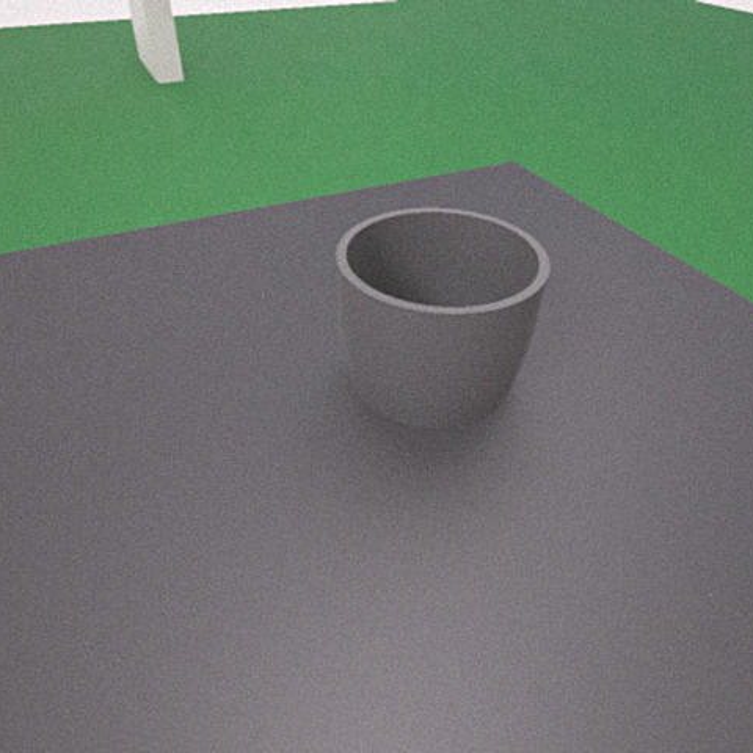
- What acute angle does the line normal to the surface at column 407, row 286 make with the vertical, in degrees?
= 84
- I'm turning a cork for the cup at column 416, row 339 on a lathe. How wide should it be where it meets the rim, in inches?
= 2.8
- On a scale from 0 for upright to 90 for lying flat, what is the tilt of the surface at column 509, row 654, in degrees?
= 90
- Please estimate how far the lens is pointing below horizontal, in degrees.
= 40
